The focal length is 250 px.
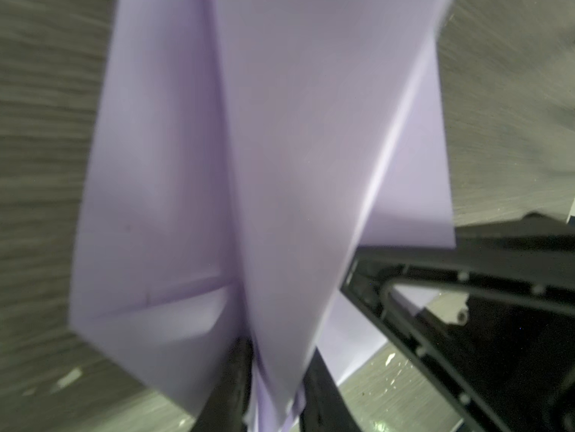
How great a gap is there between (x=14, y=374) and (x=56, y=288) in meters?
0.023

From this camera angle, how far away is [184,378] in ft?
0.301

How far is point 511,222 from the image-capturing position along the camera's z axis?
9.5 cm

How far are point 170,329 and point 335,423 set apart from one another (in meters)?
0.056

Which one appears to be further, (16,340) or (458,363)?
(458,363)

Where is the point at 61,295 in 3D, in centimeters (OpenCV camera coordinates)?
(-6.0, 2.0, 6.4)

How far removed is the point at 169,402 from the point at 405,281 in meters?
0.092

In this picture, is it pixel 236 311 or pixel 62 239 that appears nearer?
pixel 62 239

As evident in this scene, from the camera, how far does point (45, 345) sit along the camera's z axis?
6.5cm

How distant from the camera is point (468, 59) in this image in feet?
0.503

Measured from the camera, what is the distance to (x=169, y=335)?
0.276 ft

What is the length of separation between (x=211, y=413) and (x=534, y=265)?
0.281 ft

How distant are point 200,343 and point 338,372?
0.081 m

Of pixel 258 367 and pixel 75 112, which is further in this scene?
pixel 258 367

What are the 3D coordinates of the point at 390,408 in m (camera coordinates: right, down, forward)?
(0.085, 0.149, 0.222)

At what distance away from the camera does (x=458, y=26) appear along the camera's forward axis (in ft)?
0.457

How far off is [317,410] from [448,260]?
50 mm

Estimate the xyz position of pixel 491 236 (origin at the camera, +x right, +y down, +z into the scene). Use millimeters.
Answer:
(65, 6, 86)

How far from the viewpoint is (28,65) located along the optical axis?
0.050m

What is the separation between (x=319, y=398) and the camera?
6.7cm

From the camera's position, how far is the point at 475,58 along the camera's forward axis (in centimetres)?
15.7
